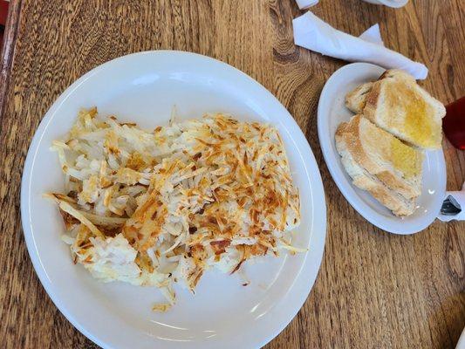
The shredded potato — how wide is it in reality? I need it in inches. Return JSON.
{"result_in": 5.3}

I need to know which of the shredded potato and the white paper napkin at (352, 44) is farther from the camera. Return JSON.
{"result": "white paper napkin"}

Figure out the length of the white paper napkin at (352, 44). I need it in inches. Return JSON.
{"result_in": 5.5}

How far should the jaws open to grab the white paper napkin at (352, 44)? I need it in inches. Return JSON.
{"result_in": 1.5}

